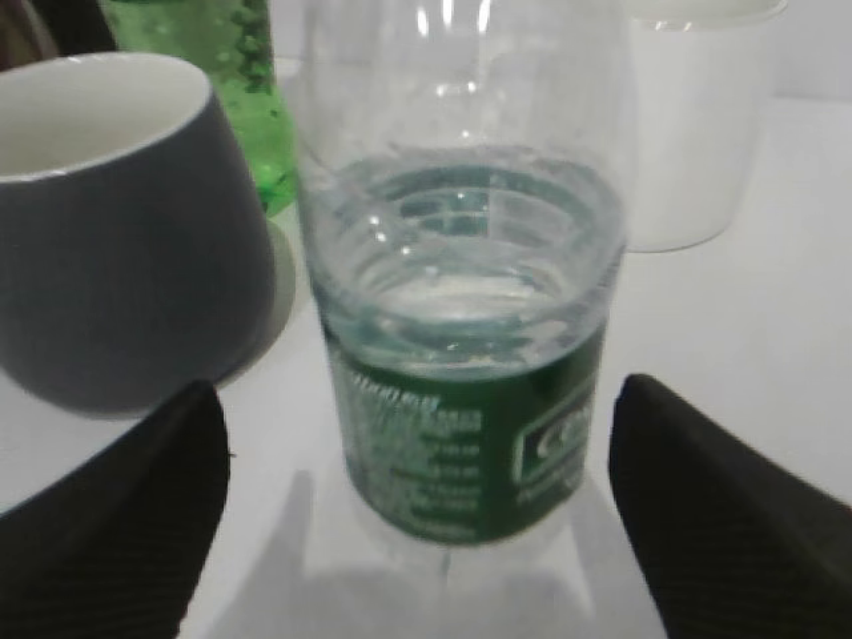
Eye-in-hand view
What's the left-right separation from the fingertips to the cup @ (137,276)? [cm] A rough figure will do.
left: 7
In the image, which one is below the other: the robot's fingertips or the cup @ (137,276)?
the robot's fingertips
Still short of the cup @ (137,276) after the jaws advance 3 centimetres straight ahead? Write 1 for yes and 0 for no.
1
